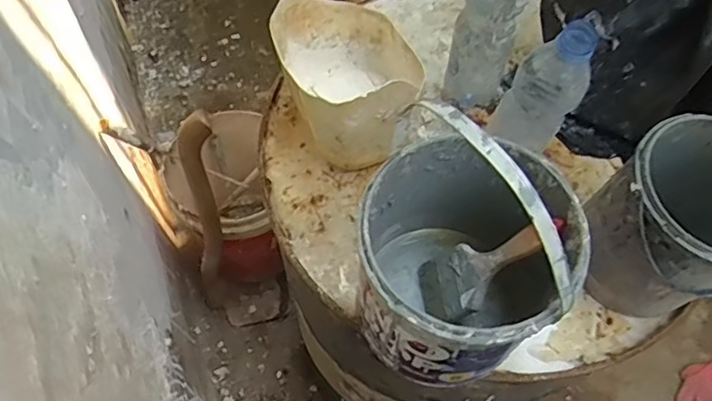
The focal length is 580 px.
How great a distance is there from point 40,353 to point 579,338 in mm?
573

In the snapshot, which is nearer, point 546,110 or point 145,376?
point 546,110

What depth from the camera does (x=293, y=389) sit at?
1.487 m

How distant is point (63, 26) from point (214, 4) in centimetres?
105.1

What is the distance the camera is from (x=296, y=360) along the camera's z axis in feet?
5.004

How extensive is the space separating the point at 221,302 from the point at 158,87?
815mm

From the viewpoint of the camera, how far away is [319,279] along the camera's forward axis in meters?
0.654

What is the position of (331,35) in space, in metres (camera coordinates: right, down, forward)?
(-0.032, -0.213, 0.754)

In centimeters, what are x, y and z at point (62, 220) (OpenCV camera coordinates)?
(-40.6, 2.8, 79.8)

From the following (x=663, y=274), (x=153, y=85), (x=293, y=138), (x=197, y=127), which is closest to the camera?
(x=663, y=274)

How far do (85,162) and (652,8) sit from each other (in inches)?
34.28

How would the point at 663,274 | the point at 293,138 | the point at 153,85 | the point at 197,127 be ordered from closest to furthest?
1. the point at 663,274
2. the point at 293,138
3. the point at 197,127
4. the point at 153,85

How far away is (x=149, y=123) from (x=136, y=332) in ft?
3.424

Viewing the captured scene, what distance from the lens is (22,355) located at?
0.559 m

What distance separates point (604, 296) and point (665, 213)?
0.165 meters

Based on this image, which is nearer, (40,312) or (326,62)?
(40,312)

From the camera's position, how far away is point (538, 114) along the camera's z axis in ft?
1.868

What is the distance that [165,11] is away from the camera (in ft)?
7.082

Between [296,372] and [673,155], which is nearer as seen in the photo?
[673,155]

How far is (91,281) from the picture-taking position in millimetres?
834

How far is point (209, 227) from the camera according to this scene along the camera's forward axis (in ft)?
3.924

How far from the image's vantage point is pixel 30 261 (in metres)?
0.647

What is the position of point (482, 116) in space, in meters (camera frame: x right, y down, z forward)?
(0.162, -0.107, 0.746)
